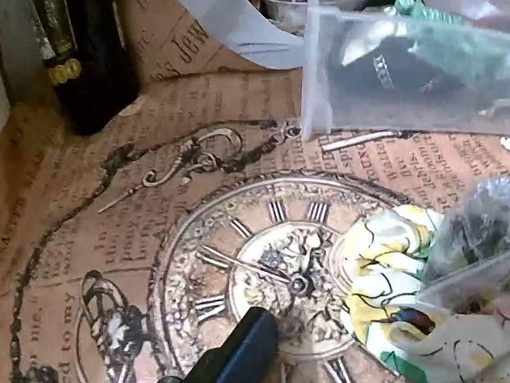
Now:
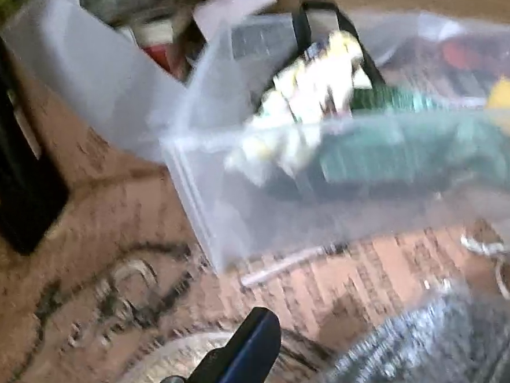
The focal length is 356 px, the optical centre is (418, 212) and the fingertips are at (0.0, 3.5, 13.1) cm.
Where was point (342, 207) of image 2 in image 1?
[408, 107]
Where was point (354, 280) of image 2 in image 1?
[417, 155]
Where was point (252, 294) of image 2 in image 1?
[332, 155]
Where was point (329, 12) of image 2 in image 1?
out of view
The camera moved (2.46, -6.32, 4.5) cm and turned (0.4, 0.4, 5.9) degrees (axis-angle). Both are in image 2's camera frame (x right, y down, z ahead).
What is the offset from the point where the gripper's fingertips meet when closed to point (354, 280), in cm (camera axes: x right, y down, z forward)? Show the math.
Same point in image 1: (417, 155)
Lens distortion: small
Without the rotation = (417, 155) rotated by (-0.4, -0.4, -5.9) degrees = (409, 158)
Disparity in y = 158 - 280 = -122 px
Pixels from centre = 158 - 212 = -54 px
Depth = (focal length × move down - pixels from centre × move ahead) / disparity = (356 × (-6.32) - (-54) × 4.5) / (-122) = (-2249.92 - (-243)) / (-122) = -2006.92 / (-122) = 16.5 cm
Right of the camera = (x - centre x) × depth / focal length = (354 - 418) × 16.5 / 356 = -3.0 cm
Down from the camera = (y - centre y) × depth / focal length = (280 - 212) × 16.5 / 356 = 3.2 cm
From the fingertips = (right, down, depth) - fingertips = (-3.0, 3.2, 16.5) - (0.0, 3.5, 13.1) = (-3.0, -0.3, 3.4) cm
Is that point where the fingertips would close? no
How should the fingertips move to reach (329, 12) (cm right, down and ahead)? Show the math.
Same point in image 1: out of view, so can't triangulate
Depth ≈ 21.4 cm
Right of the camera ≈ -6.2 cm
Down from the camera ≈ -13.9 cm
From the fingertips = (right, down, depth) - fingertips = (-6.2, -13.9, 21.4) - (0.0, 3.5, 13.1) = (-6.2, -17.4, 8.3) cm
Is that point where the fingertips would close? no
